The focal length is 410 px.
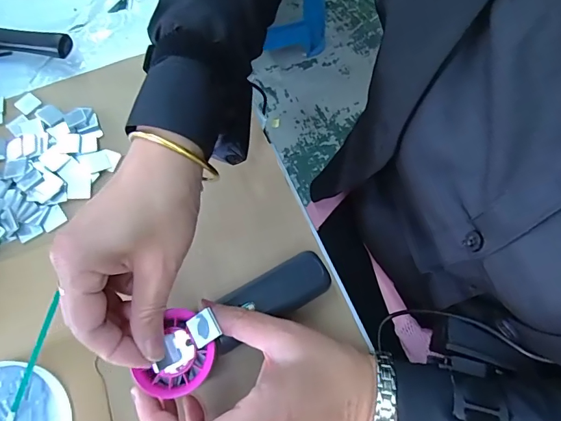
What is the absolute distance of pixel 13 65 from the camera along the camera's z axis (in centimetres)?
42.4

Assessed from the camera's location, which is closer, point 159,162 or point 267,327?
point 159,162

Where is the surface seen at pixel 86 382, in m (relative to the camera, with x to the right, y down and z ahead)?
(-0.153, 0.134, 0.323)

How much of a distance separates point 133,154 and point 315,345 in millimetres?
171

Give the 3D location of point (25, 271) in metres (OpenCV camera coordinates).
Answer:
(-0.221, 0.053, 0.351)

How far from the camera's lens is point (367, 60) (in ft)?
4.32

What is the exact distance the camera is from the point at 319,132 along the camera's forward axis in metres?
1.25

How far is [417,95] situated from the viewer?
0.705ft

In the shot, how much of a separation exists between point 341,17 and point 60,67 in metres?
1.22

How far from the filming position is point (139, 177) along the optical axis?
235 mm

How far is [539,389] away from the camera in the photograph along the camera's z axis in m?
0.29

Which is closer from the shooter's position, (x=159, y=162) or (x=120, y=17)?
(x=159, y=162)

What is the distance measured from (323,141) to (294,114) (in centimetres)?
13.3

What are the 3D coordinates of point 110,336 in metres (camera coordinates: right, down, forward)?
(-0.102, 0.075, 0.246)

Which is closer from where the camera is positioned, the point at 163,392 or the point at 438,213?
the point at 438,213

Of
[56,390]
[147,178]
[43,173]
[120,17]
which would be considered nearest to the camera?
[147,178]

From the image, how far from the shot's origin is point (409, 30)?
223mm

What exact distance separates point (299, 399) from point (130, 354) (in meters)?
0.11

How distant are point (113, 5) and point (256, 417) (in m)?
0.46

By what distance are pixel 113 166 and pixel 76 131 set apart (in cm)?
5.3

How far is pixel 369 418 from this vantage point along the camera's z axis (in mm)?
278

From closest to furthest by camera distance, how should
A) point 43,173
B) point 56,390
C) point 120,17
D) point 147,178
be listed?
point 147,178 < point 56,390 < point 43,173 < point 120,17

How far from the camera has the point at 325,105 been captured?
1.29 meters
